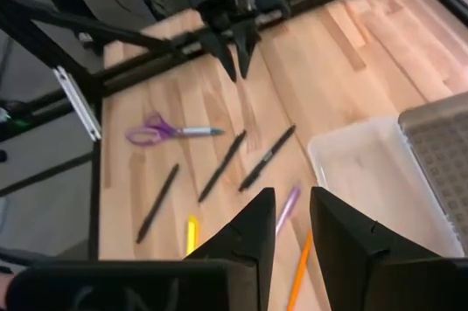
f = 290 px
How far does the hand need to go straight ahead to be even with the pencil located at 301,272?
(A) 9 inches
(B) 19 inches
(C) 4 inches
(A)
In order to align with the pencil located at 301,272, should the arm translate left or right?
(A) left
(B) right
(B)
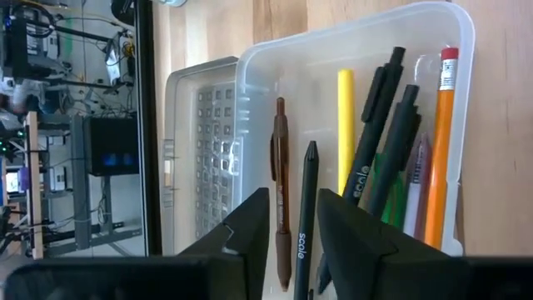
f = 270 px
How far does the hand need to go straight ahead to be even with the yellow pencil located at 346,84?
3 inches.
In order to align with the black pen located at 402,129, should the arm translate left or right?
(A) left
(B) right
(B)
